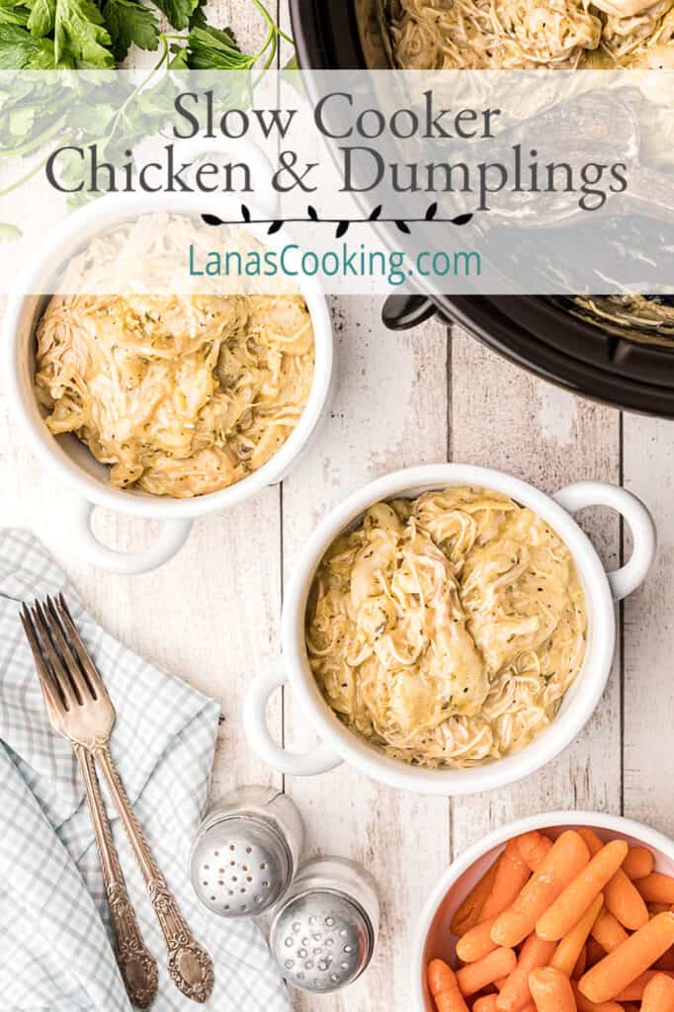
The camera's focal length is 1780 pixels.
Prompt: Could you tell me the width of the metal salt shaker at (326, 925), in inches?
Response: 1.7 inches

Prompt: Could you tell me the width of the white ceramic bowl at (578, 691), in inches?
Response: 7.1 inches

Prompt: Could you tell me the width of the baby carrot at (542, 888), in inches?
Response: 0.5 inches

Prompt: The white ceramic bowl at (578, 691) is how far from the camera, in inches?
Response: 27.8 inches

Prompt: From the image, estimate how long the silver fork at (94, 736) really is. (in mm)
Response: 186 millimeters

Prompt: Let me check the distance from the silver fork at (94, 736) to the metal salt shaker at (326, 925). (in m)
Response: 0.129 meters

